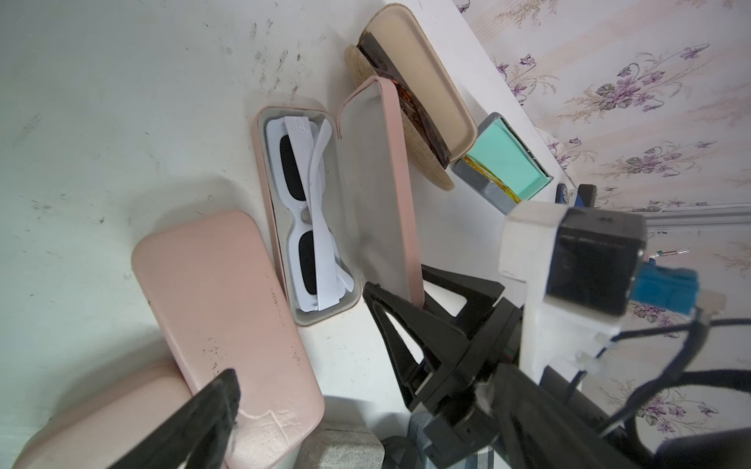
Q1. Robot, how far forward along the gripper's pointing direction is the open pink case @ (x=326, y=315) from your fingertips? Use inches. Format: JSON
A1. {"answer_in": 4.3}

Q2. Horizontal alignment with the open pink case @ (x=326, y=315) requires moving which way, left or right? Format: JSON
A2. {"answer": "left"}

